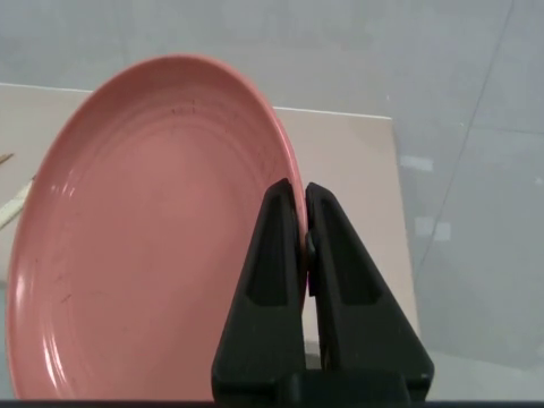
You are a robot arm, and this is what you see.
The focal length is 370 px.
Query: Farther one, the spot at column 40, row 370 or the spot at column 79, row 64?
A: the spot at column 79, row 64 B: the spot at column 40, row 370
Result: A
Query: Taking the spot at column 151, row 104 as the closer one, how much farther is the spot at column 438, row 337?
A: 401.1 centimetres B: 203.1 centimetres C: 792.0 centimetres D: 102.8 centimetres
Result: D
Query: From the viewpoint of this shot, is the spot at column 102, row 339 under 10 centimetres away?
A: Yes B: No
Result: B
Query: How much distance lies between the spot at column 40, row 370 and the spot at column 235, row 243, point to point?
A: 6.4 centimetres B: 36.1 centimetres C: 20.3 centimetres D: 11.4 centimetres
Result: D
